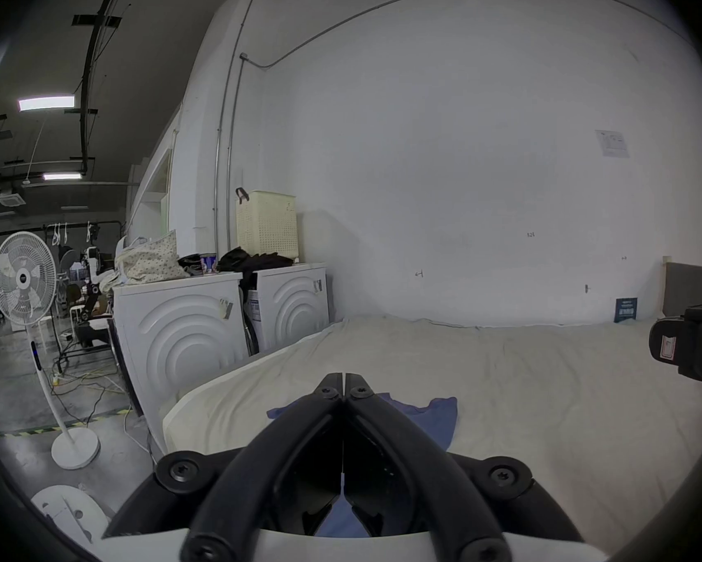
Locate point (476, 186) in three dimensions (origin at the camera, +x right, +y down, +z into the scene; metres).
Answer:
(0.680, -0.507, 1.086)

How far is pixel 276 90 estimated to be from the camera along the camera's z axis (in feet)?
5.832

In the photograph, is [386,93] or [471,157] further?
[386,93]

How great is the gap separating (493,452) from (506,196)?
46.03 inches

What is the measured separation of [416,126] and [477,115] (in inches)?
14.96

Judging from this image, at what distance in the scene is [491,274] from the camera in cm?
110.7

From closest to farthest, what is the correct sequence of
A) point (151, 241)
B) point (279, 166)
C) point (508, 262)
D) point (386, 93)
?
point (151, 241) < point (508, 262) < point (386, 93) < point (279, 166)

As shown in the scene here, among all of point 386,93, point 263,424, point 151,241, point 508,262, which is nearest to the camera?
point 263,424

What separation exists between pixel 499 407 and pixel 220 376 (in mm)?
840

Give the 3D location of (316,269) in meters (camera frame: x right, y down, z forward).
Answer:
(-0.218, -0.073, 1.449)

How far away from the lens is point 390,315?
1.347 meters

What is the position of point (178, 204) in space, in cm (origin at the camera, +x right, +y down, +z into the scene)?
(-165.8, -71.8, 176.8)

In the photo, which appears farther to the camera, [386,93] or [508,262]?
[386,93]

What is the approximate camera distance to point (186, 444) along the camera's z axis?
37.7 centimetres

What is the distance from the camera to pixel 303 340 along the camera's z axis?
101.8 centimetres

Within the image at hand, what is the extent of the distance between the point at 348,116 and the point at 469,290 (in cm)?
143.6

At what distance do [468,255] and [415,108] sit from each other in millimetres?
964

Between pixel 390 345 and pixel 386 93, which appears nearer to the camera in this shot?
pixel 390 345

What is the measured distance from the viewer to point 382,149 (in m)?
1.336

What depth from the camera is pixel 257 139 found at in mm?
1932

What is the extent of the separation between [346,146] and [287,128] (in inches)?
28.81

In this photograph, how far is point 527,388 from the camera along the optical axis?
0.480m

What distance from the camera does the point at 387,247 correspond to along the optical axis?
1416 mm
